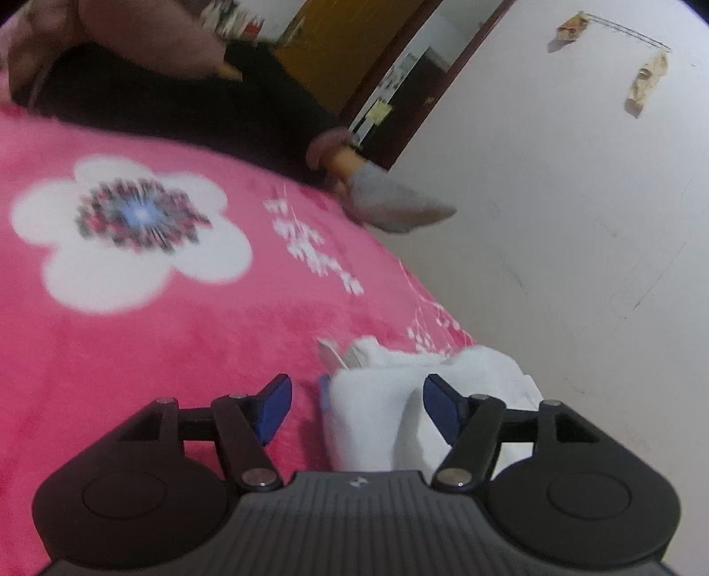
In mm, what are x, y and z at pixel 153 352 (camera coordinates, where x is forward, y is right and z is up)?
(165, -119, -28)

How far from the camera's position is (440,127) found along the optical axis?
132.9 centimetres

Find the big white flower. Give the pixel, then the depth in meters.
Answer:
[129,234], 0.218 meters

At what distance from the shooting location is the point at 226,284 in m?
0.247

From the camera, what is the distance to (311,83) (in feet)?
5.222

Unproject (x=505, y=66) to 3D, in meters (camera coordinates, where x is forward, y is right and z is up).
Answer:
(1.065, 0.651, 1.046)

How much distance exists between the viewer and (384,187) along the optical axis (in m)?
0.549

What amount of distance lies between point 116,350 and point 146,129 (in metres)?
0.376

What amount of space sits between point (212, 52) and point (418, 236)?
1.139m

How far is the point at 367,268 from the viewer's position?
16.71 inches

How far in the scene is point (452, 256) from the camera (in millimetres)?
1239

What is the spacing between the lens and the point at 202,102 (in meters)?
0.387

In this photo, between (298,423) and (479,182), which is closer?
(298,423)

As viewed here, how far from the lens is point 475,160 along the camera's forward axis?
1.186 meters

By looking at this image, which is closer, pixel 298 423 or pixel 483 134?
pixel 298 423

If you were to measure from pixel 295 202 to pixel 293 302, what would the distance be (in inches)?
9.23

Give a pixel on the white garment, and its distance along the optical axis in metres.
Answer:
(380,412), 0.152 metres

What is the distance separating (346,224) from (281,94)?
25.9cm

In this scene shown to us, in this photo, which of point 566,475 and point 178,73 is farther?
point 178,73

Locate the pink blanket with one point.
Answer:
(155, 354)
